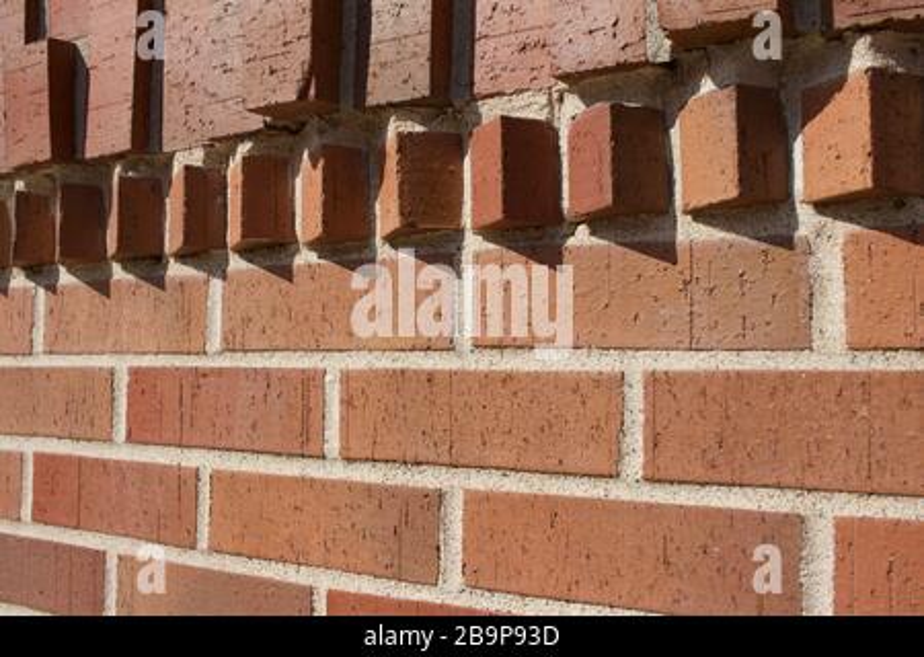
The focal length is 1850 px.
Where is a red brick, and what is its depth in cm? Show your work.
Location: (629, 555)
Endpoints: (465, 538), (797, 567)
Apparent size = sqrt((797 - 465)^2 + (567 - 538)^2) = 333 px
Actual size: about 17.3 cm
Distance from the camera = focal length * actual size / apparent size = 1850 * 17.3 / 333 = 96.1 cm
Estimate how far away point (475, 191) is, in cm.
100.7
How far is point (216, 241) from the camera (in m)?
1.151
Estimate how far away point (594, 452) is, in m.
0.970
